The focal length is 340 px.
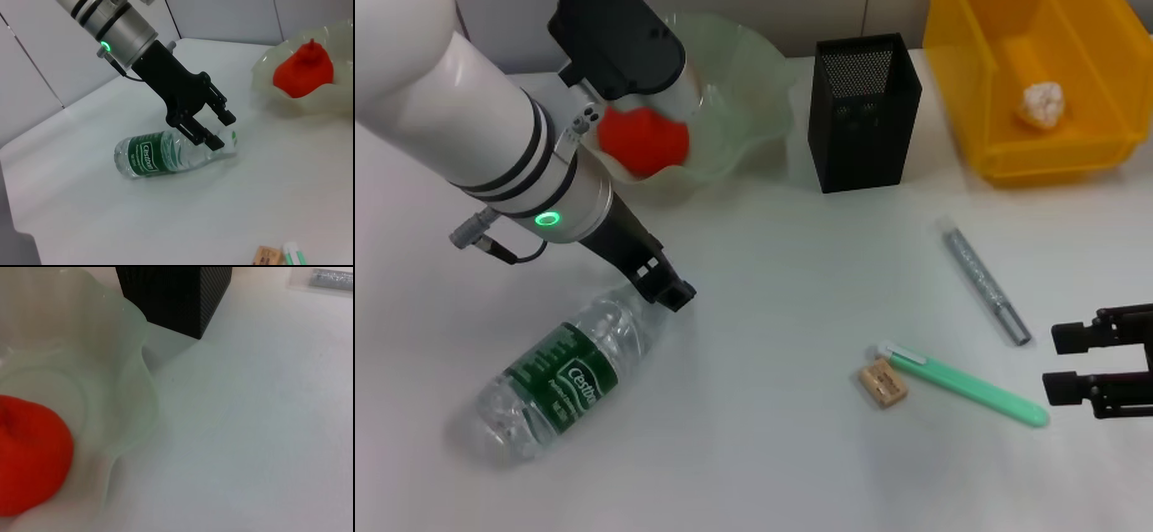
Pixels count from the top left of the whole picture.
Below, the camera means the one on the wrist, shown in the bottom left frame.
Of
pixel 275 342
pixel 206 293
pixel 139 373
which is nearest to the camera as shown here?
pixel 139 373

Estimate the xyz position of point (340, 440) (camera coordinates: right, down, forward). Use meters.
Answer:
(0.121, 0.028, 0.245)

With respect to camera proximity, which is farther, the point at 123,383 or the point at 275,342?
the point at 275,342

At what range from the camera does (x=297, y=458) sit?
0.792 feet

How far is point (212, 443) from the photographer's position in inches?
9.86

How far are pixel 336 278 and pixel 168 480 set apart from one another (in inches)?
8.76

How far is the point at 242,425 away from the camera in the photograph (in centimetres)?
25.5

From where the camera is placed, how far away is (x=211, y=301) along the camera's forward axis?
27.1 centimetres

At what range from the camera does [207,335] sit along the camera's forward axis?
0.290 m

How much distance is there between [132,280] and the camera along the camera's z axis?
0.257m

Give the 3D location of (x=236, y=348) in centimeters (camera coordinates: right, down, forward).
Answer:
(5.3, -4.4, 28.3)

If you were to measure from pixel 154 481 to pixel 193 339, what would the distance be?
0.126m

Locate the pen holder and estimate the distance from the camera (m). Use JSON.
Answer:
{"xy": [176, 295], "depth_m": 0.249}

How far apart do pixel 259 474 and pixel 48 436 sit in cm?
14.6

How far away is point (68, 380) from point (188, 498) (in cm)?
13.6

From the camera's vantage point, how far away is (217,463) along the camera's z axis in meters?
0.244

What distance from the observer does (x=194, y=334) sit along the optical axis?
28.4 cm

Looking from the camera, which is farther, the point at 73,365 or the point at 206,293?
the point at 73,365
